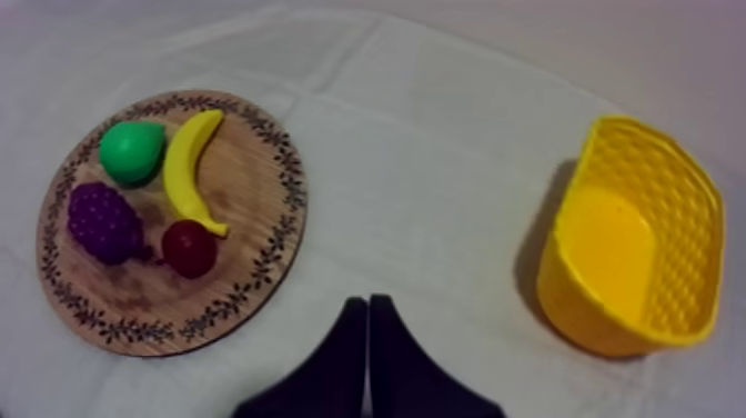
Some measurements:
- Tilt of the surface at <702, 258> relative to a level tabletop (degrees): 88 degrees
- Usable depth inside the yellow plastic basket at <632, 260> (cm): 10.0 cm
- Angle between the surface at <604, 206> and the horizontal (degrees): 4 degrees
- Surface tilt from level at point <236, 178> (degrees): 5 degrees
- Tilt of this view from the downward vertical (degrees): 29 degrees
